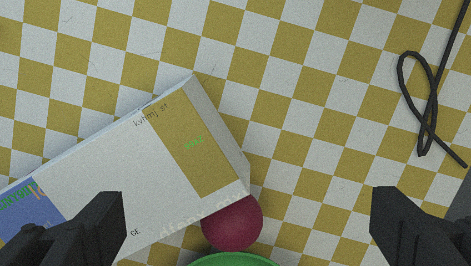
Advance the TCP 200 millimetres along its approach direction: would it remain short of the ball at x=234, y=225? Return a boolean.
false

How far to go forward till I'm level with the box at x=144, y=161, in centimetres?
That'd be 10.2 centimetres.

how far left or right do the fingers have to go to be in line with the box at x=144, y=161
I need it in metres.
Just about 0.072 metres left.

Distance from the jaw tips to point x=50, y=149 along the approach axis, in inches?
6.5 inches ahead.

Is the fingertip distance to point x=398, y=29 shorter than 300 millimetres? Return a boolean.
true

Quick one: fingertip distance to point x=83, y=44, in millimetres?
I estimate 218 millimetres.

